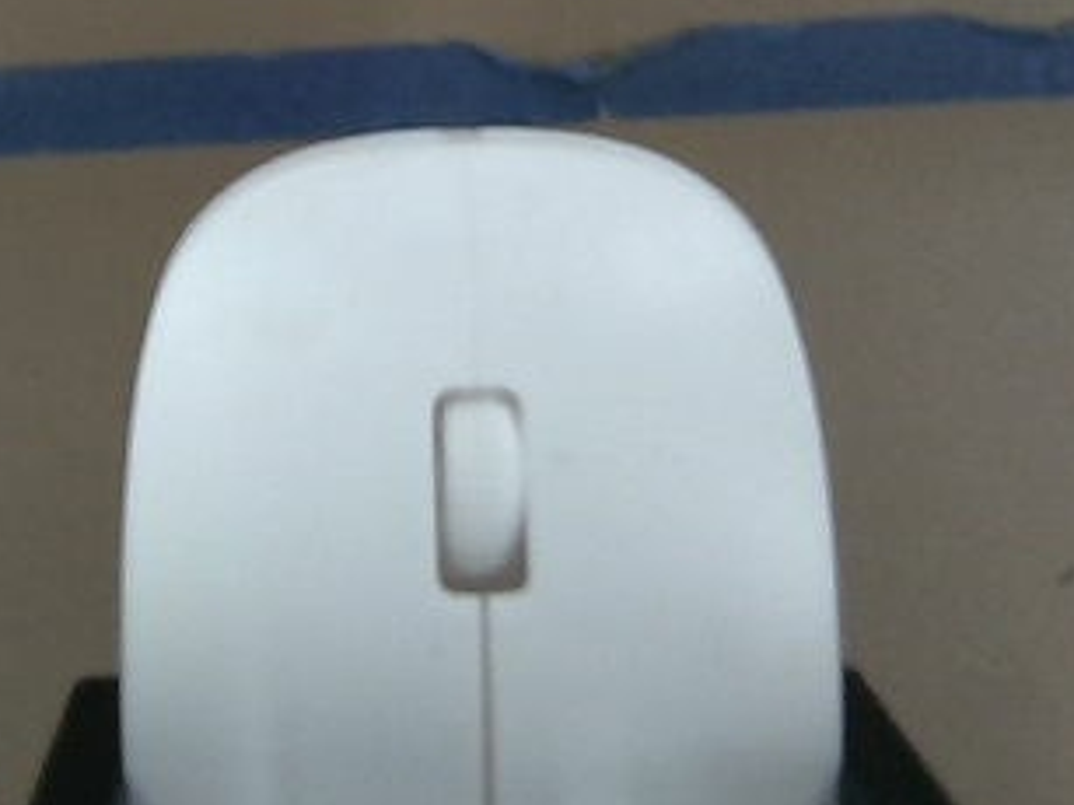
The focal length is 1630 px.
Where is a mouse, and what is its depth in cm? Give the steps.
Pixel: (477, 554)
Opposite edges: (124, 568), (830, 568)
Size in the image = 830 - 124 = 706 px
Physical size ≈ 5.6 cm
Distance from the camera = focal length * physical size / size in the image = 1630 * 5.6 / 706 = 12.9 cm
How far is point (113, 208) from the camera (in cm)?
18.0
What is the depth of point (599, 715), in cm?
12.6
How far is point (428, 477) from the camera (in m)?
0.13
